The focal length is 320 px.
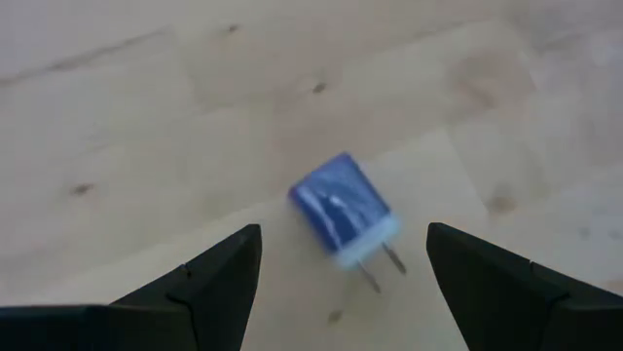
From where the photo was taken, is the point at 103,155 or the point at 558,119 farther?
the point at 558,119

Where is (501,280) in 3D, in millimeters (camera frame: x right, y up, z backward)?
(42, -23, -70)

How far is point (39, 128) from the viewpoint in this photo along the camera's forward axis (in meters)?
0.13

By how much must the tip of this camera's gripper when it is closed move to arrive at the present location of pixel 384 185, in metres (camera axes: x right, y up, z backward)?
(0.022, 0.016, -0.034)

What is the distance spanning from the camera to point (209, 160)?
0.452ft

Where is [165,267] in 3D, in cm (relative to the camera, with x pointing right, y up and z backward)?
(-6.1, -3.6, -12.8)

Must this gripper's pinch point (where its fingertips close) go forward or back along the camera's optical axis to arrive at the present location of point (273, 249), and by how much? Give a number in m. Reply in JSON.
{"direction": "forward", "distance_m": 0.024}

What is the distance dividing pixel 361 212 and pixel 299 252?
3.9cm

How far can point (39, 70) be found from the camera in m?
0.14

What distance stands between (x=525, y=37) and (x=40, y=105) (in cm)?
23.6

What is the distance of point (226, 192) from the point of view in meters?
0.14

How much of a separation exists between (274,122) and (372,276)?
8.0 cm

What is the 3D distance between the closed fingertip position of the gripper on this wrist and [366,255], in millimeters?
33

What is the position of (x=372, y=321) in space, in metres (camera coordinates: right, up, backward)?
(0.024, -0.060, -0.132)

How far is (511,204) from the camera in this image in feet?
0.48

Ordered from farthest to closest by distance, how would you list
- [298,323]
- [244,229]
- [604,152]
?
[604,152] → [298,323] → [244,229]

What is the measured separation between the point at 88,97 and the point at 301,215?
0.352ft

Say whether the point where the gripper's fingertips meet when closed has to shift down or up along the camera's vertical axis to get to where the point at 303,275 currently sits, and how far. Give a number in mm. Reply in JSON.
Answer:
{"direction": "down", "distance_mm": 22}

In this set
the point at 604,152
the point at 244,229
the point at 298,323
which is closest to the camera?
the point at 244,229

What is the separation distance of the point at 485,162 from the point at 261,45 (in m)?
0.12

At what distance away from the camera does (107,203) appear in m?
0.13

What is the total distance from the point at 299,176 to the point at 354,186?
35 mm

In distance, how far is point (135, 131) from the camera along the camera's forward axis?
0.14 m

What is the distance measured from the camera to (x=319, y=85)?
14.9 cm

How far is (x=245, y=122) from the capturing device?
0.14m

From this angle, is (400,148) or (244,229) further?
(400,148)

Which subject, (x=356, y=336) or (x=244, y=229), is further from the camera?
(x=356, y=336)
